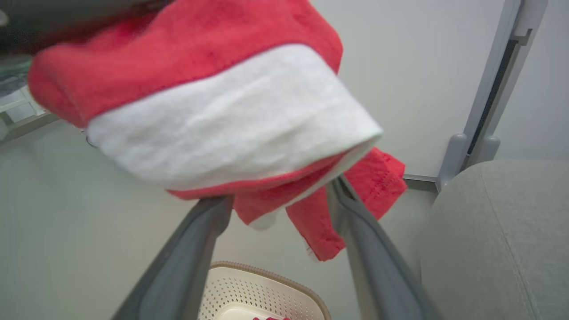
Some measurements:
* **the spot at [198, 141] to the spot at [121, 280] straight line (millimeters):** 791
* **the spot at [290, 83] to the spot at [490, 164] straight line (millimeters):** 450
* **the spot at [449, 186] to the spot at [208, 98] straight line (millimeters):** 466
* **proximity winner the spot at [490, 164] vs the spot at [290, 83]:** spot at [290, 83]
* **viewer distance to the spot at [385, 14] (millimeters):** 491
